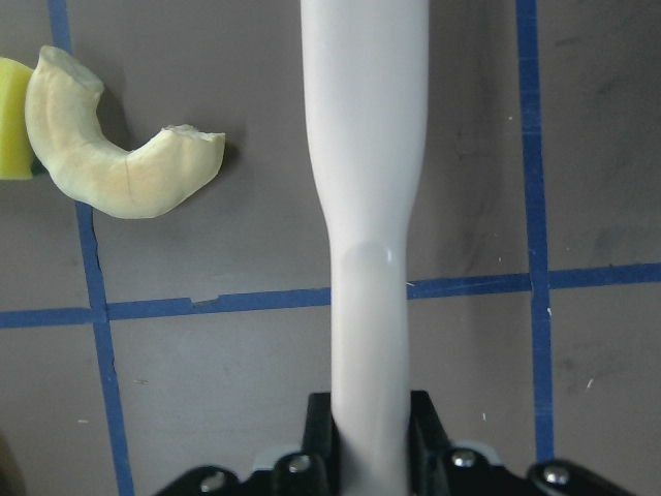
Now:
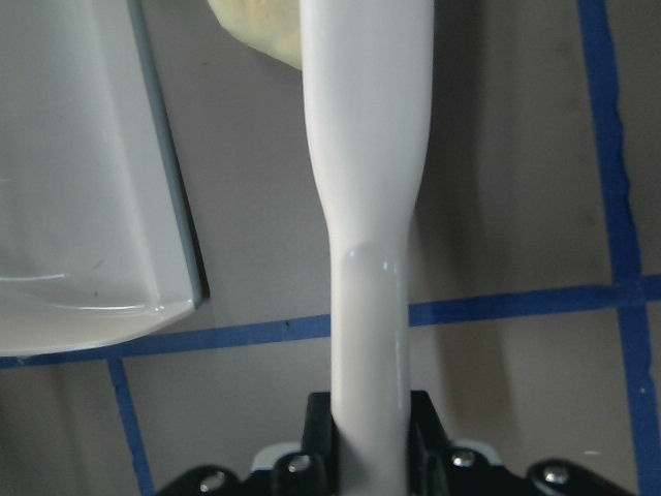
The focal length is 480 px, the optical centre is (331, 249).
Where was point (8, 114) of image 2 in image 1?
out of view
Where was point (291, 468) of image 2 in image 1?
on the gripper
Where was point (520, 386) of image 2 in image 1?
[40, 375]
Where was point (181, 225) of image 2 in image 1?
out of view
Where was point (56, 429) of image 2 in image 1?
out of view
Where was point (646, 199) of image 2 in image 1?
[105, 255]
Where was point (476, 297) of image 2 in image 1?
[10, 312]
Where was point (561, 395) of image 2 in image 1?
[65, 381]
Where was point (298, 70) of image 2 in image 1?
out of view
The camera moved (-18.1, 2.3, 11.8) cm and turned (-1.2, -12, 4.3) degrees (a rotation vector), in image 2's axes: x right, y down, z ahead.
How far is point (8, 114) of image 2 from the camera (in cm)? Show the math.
Match in image 1: out of view, so can't triangulate
Depth by eye ≈ 23.7 cm
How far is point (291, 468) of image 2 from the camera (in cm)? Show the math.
Match in image 1: it moves with the camera, so can't triangulate
Depth by eye ≈ 11.1 cm
